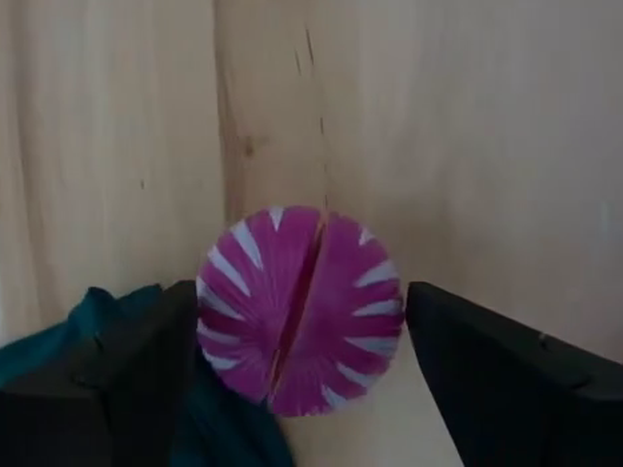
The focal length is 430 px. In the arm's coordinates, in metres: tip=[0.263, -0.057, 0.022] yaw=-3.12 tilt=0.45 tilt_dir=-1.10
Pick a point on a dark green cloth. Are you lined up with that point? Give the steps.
Dark green cloth: at (228, 435)
Spot straight below the gripper: (303, 306)
Gap right in the image: about -0.026 m
Gap up in the image: about -0.043 m
Image right, in the arm's axes = (cos(yaw), sin(yaw)) = (cos(-3.12), sin(-3.12)) = (-1.000, -0.022)
Image up, in the arm's axes = (-sin(yaw), cos(yaw)) = (0.022, -1.000)
Move = gap right * image right + gap up * image up = -0.026 * (-1.000, -0.022) + (-0.043) * (0.022, -1.000) = (0.025, 0.044) m
New position = tip + move = (0.263, -0.057) + (0.025, 0.044) = (0.288, -0.013) m
Distance to move = sqrt(0.025^2 + 0.044^2) = 0.051 m
Lined up (within 0.02 m)? 0.051 >= 0.02, so no
